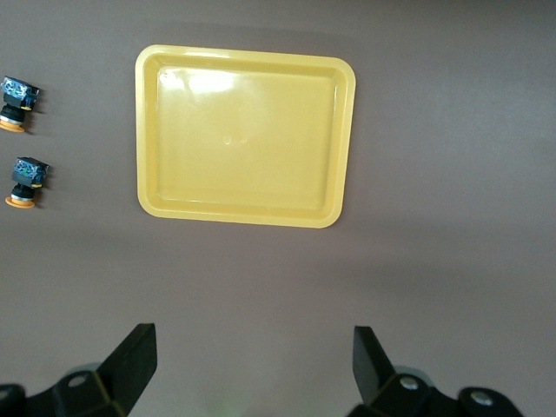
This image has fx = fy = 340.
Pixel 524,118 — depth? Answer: 54.3 cm.
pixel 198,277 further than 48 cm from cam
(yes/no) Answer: Yes.
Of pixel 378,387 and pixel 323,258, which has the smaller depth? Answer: Pixel 378,387.
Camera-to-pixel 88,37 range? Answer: 52.2 cm.
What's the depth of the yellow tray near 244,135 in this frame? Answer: 55.4 cm.
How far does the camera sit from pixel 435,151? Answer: 55.5 cm.
